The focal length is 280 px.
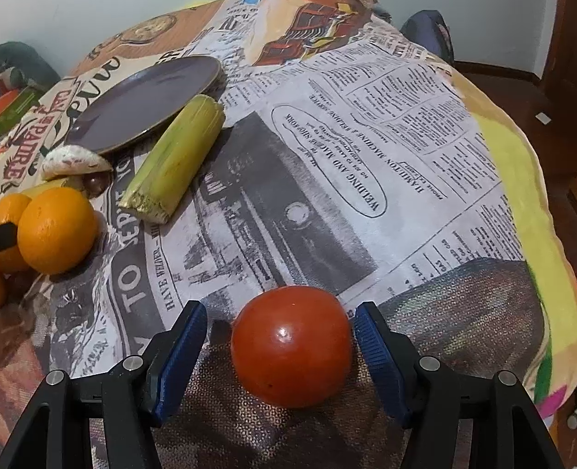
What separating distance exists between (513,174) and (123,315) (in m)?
0.28

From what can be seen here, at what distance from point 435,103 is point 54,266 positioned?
311 mm

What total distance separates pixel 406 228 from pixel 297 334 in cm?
8.5

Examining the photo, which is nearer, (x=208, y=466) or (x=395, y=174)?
(x=208, y=466)

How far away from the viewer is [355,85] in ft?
0.71

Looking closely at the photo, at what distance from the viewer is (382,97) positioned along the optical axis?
0.686 feet

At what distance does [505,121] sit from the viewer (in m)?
0.22

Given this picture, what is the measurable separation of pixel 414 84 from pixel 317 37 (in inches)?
6.49

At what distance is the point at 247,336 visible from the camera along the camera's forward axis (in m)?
0.10

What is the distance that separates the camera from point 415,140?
17.8 centimetres

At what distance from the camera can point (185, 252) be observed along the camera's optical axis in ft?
0.50

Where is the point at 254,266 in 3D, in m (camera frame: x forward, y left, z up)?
(0.144, 0.017, -0.016)

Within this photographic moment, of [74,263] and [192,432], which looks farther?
[74,263]

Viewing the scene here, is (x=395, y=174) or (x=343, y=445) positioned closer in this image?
(x=343, y=445)

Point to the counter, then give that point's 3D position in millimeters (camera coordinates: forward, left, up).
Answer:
[379, 140], at (180, -63, 64)

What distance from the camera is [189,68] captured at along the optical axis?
0.28 m

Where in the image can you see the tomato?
(292, 345)

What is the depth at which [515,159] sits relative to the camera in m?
0.18

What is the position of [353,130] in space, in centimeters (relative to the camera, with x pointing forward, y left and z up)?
(19.1, -4.7, 7.4)
